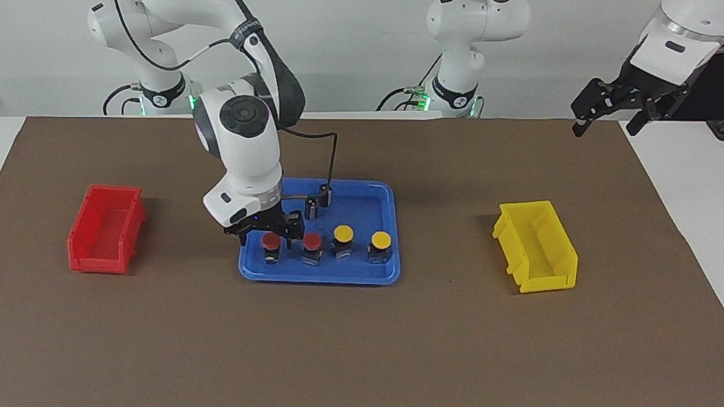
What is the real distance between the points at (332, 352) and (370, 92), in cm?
136.5
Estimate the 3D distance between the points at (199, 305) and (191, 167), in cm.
36.7
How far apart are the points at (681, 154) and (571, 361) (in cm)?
71.8
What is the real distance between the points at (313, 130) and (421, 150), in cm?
28.4
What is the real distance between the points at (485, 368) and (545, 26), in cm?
144.7
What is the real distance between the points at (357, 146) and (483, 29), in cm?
41.1
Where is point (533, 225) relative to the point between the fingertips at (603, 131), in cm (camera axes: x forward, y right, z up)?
28.6, 2.6, -16.1
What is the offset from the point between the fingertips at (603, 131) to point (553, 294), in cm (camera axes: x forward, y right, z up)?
20.1, 2.5, -30.0
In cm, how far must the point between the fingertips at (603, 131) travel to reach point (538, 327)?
39.3
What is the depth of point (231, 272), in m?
0.975
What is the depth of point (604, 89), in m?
0.662
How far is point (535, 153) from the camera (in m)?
1.184
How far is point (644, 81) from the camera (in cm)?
63.3
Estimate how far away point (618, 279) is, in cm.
98.6
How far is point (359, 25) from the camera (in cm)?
172.8
